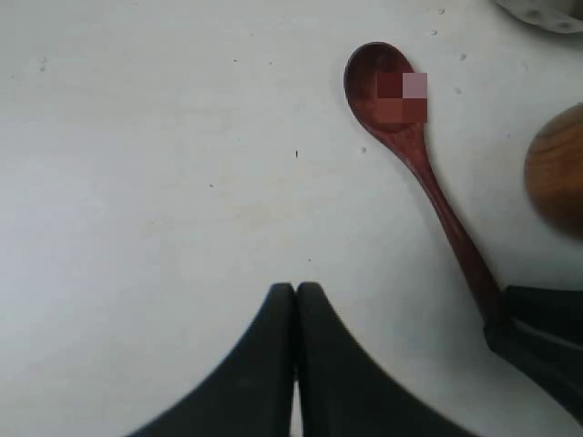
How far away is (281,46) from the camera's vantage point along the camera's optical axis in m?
0.252

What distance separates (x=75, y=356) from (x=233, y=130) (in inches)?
5.42

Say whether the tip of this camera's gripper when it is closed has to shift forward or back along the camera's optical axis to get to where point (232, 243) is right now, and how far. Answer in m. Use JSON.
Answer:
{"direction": "forward", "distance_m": 0.117}

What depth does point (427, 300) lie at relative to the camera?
0.246 meters

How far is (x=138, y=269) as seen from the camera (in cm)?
22.9

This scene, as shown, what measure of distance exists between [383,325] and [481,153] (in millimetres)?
113

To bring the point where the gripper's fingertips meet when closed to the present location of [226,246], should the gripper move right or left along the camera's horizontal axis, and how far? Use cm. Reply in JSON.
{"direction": "left", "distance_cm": 3.5}

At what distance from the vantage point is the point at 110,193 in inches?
9.13

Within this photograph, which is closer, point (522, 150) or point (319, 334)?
point (319, 334)

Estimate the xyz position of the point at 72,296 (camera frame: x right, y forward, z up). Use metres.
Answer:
(-0.108, 0.224, -0.049)

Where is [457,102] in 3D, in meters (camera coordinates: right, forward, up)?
(0.097, 0.262, 0.056)

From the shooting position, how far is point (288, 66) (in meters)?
0.252

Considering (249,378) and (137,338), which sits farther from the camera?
(137,338)

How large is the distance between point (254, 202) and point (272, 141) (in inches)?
1.38

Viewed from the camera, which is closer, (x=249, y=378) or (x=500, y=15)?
(x=249, y=378)

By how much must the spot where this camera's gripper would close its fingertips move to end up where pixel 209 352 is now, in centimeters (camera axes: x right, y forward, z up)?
(-4.2, 10.9, -4.7)

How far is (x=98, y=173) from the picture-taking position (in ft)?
0.763

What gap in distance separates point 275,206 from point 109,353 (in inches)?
4.34

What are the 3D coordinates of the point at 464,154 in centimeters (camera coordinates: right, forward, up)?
(10.0, 25.8, 2.5)

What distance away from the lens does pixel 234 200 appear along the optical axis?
0.239 m

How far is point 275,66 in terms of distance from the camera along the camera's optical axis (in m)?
0.251

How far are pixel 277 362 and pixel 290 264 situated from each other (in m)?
0.160

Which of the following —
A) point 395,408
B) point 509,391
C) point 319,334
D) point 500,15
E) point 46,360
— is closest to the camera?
point 395,408

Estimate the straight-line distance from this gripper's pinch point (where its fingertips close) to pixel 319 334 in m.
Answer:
0.032

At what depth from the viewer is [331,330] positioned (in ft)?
0.295

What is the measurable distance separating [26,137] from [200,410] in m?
0.215

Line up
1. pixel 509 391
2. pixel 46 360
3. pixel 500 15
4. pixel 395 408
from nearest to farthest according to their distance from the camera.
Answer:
1. pixel 395 408
2. pixel 46 360
3. pixel 509 391
4. pixel 500 15
